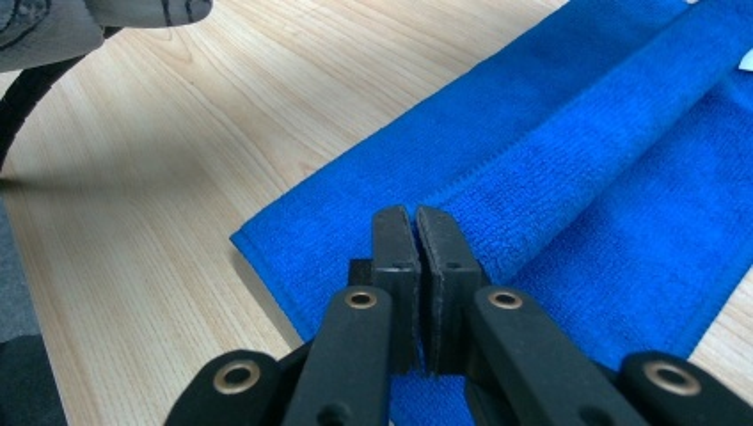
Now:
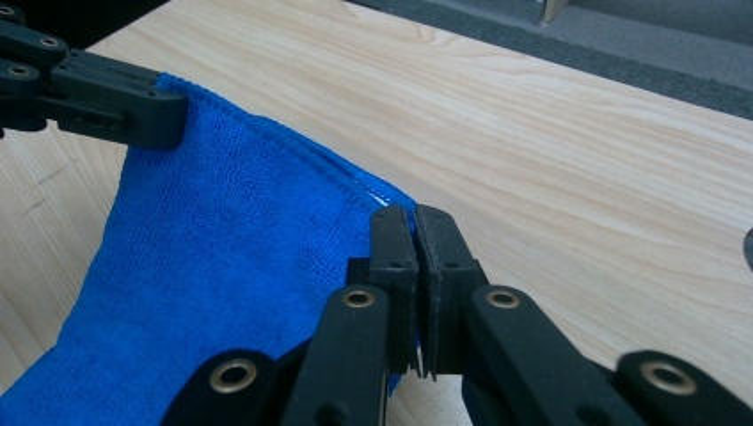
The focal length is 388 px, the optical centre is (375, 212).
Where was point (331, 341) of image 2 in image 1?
on the gripper
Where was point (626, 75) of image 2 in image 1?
out of view
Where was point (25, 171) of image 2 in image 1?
out of view
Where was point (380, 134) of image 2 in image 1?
out of view
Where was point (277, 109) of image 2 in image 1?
out of view
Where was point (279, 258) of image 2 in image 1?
out of view
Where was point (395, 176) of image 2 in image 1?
out of view
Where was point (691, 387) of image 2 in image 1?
on the gripper
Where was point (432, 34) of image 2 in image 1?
out of view
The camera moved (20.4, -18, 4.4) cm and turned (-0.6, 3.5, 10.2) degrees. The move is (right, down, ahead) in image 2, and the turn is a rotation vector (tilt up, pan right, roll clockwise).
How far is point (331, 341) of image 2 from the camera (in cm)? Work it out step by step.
Same point in image 1: it moves with the camera, so can't triangulate
Depth ≈ 5.8 cm
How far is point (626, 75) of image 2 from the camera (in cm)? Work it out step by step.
Same point in image 1: out of view, so can't triangulate
Depth ≈ 108.5 cm
